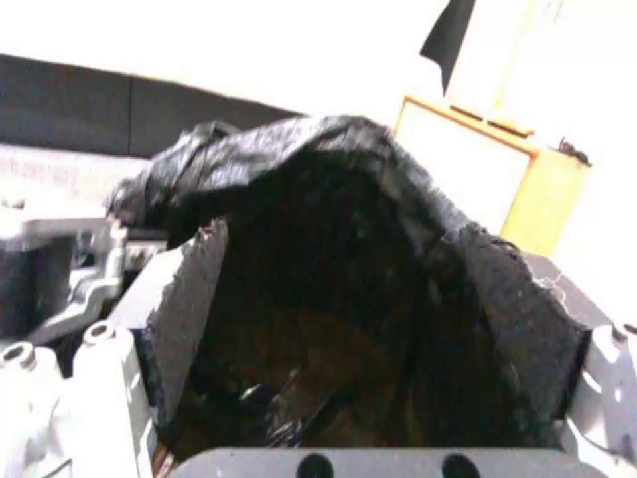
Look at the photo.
**Between the spot at (235,101) and the spot at (41,38), what's closest to the camera? Answer in a sentence.**
In the comparison between the spot at (235,101) and the spot at (41,38), the closer to the camera is the spot at (41,38).

**Compute the depth difference, the spot at (417,146) minus the spot at (539,209). Answer in a sentence.**
How much farther the spot at (417,146) is than the spot at (539,209) from the camera: 140 mm.

**camera to the spot at (620,192) distance pls
Answer in a sentence.**
The estimated depth of the spot at (620,192) from the camera is 806 mm.

